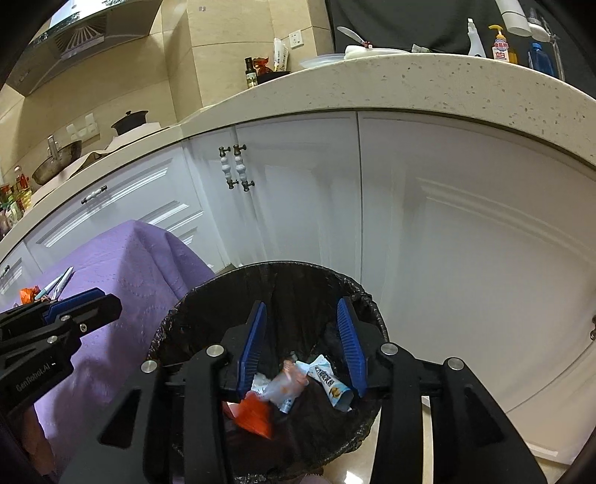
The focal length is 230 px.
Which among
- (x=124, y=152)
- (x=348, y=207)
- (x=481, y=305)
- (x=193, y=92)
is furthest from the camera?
(x=193, y=92)

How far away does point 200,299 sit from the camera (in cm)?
30.1

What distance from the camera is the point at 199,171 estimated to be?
810mm

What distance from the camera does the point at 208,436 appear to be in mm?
41

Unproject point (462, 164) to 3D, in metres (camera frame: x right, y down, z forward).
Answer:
(0.169, -0.091, 0.183)

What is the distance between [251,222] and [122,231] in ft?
1.238

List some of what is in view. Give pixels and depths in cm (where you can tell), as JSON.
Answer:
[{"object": "blue-white packet", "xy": [332, 384], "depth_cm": 25.5}, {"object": "orange wrapper", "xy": [253, 413], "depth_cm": 23.6}, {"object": "blurred clear wrapper", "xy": [287, 387]}, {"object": "black liner", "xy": [261, 266], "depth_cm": 31.8}]

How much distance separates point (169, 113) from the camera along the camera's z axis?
103.8 cm

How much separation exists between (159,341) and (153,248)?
0.253 m

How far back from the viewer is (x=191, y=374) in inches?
2.46

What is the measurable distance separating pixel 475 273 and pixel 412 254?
99 mm

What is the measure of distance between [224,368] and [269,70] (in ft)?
3.734

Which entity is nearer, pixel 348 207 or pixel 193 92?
pixel 348 207

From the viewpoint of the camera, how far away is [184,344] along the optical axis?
269 mm

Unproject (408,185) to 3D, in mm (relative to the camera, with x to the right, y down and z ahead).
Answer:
(132, -82, 255)

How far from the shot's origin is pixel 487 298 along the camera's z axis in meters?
0.220

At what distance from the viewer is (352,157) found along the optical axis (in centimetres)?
29.9

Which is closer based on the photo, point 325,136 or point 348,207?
point 325,136
